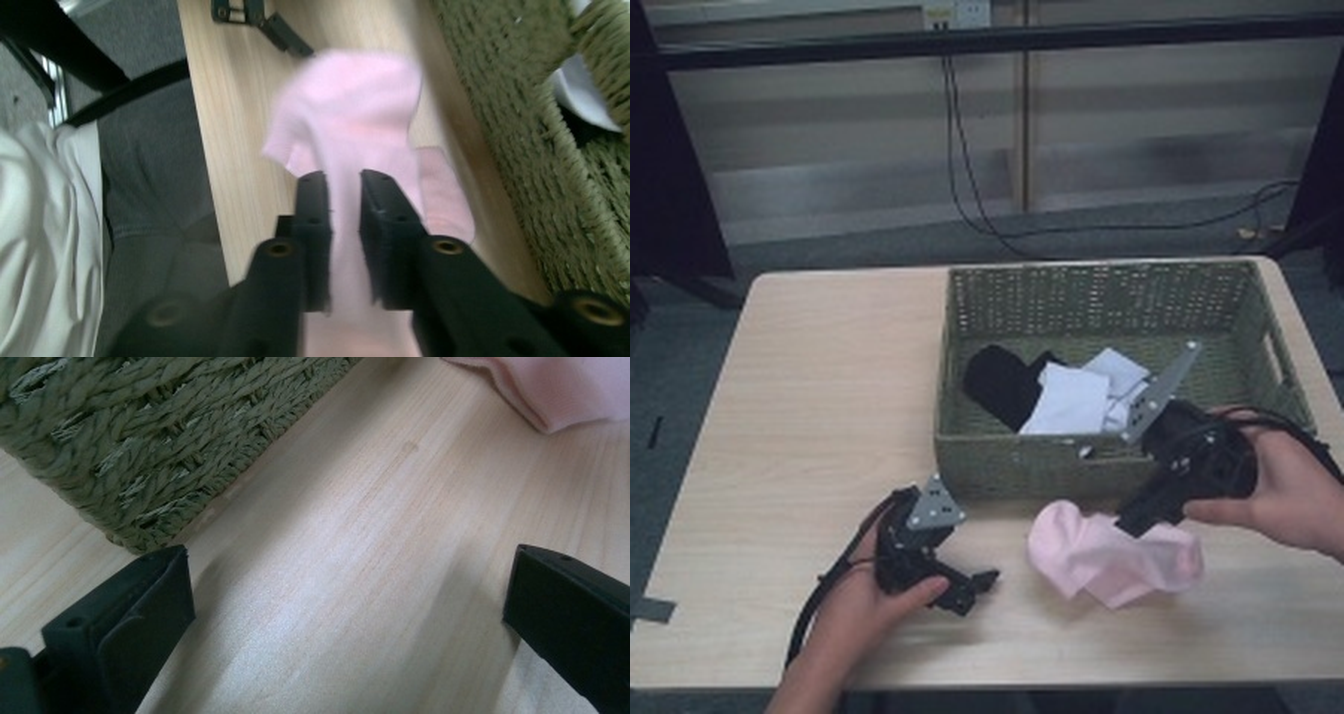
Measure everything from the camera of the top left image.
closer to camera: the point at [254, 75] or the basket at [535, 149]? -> the basket at [535, 149]
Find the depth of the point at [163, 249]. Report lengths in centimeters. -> 34.5 centimeters
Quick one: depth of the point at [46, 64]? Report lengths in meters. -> 1.246 meters
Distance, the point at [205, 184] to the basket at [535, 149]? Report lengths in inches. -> 12.1 inches
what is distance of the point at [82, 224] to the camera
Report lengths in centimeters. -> 31.0 centimeters
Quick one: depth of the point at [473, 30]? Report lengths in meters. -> 0.177 meters
